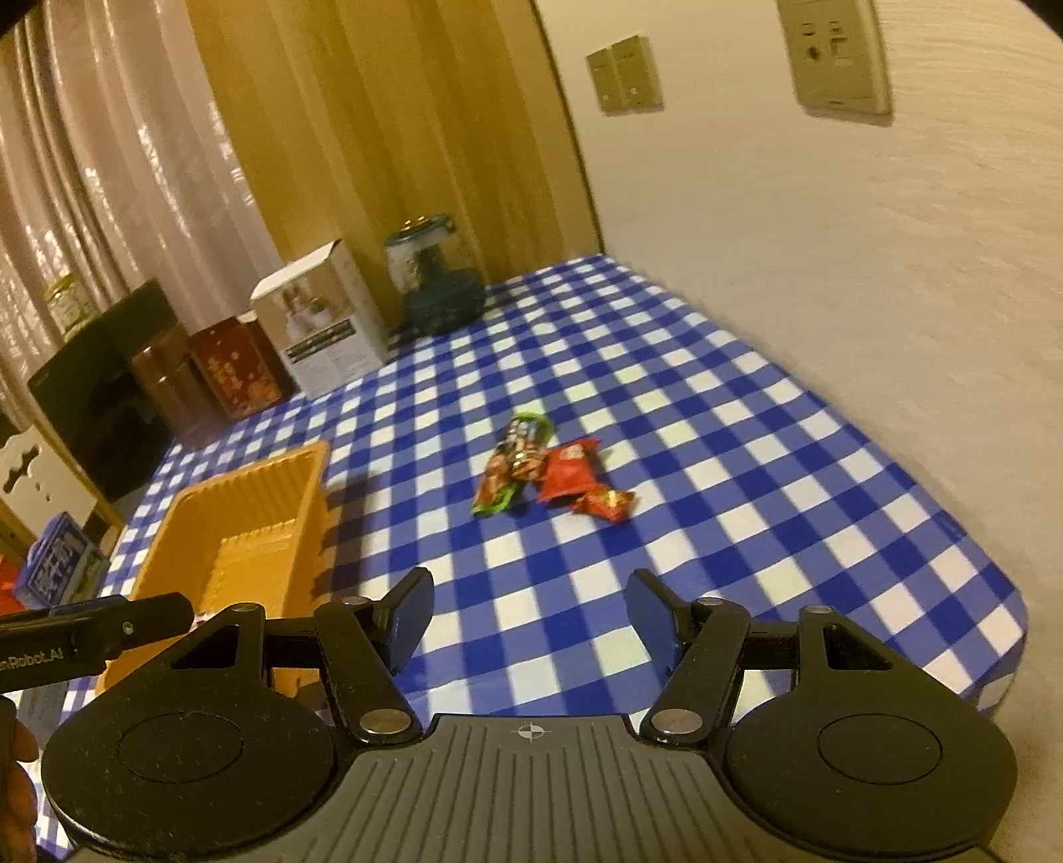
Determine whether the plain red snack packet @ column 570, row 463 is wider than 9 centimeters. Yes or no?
no

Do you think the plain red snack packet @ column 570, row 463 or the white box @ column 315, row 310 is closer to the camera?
The plain red snack packet sits closer.

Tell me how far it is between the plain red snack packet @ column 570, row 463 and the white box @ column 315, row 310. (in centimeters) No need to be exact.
About 46 centimeters, straight-line.

